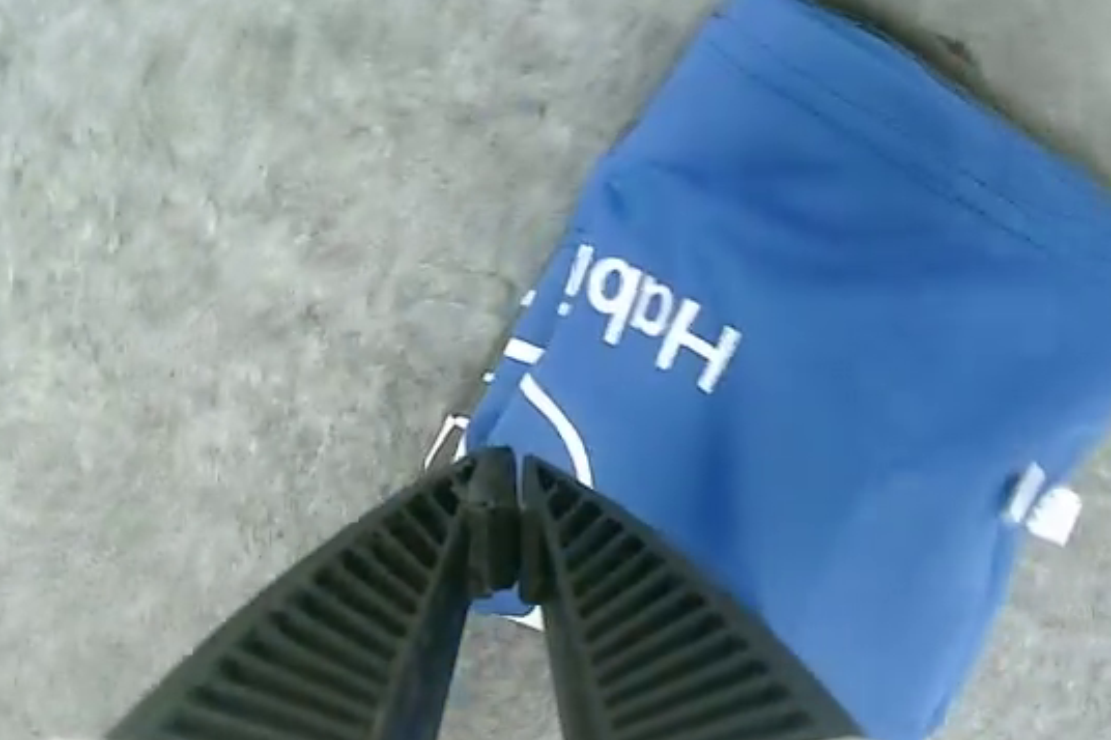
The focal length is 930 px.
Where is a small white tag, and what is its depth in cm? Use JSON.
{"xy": [1051, 519], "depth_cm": 25.7}
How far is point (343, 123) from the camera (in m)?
0.24
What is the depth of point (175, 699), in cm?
8.2
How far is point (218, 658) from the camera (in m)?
0.09
